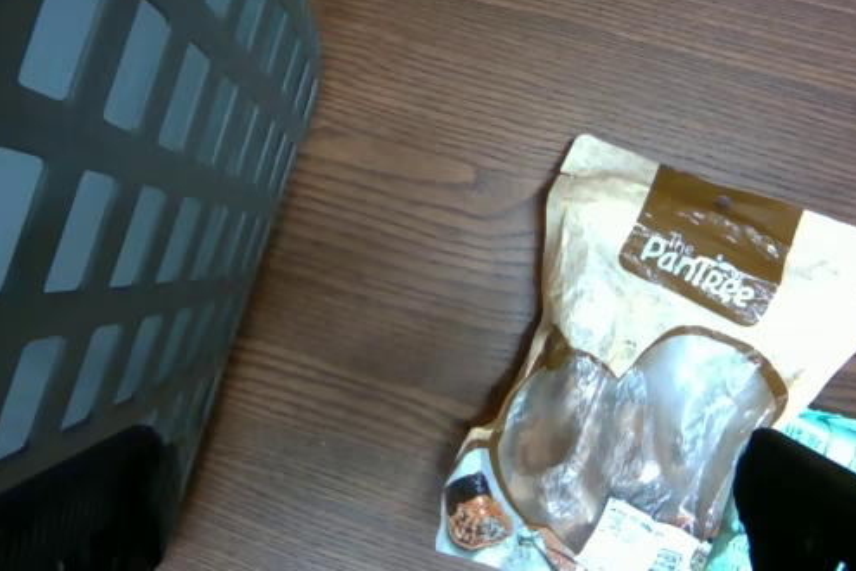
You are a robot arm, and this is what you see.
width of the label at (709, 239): 2.7 inches
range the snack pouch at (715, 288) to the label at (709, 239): 0.9 inches
